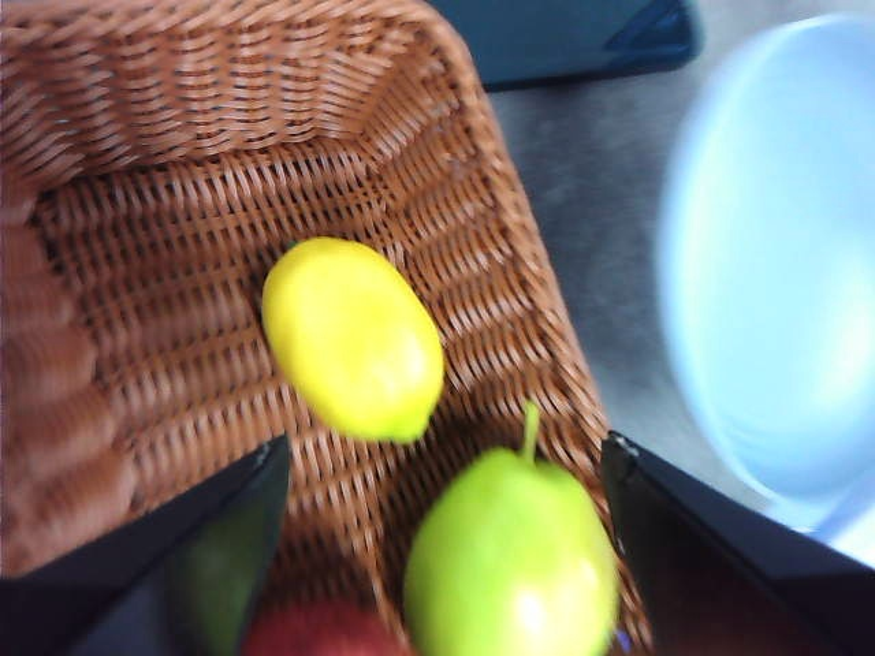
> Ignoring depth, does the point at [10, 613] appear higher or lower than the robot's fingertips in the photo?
Lower
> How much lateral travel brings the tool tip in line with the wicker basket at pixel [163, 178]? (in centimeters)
Left: 10.8 centimeters
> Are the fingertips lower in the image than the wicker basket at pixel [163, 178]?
Yes
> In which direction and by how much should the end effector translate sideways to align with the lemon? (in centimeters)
Left: 3.2 centimeters
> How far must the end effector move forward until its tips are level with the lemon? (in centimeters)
~7.6 centimeters
